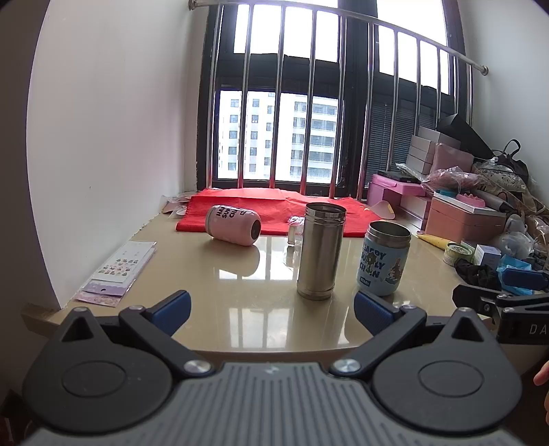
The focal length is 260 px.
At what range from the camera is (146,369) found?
0.05 meters

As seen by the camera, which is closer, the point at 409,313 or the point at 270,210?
the point at 409,313

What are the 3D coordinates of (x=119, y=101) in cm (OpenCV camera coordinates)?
(-34.8, -28.9, 45.2)

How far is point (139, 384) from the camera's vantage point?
0.05 metres

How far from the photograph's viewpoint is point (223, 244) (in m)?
0.60

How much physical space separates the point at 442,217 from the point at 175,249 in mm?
747

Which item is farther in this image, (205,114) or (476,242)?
(205,114)

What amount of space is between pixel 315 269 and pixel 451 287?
0.32 metres

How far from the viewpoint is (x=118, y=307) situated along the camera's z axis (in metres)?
0.34

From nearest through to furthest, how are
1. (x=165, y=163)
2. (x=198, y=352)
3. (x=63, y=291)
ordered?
(x=198, y=352) < (x=63, y=291) < (x=165, y=163)

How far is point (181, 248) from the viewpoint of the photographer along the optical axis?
561mm

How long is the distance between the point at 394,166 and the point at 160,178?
0.99 meters

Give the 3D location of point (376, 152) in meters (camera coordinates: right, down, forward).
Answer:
(0.474, -0.353, 1.088)

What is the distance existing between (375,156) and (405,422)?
3.957ft

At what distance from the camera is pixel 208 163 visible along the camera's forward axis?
99.7 centimetres

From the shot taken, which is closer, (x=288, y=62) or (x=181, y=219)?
(x=181, y=219)

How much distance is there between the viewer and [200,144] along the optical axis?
3.411ft

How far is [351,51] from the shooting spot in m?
0.92

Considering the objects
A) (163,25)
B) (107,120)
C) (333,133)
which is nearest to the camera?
(107,120)

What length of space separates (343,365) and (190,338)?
295 mm

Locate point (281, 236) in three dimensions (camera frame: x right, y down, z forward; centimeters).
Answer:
(2.1, 2.0, 66.3)

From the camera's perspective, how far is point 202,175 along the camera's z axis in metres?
1.09

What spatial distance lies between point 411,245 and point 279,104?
73.0 cm
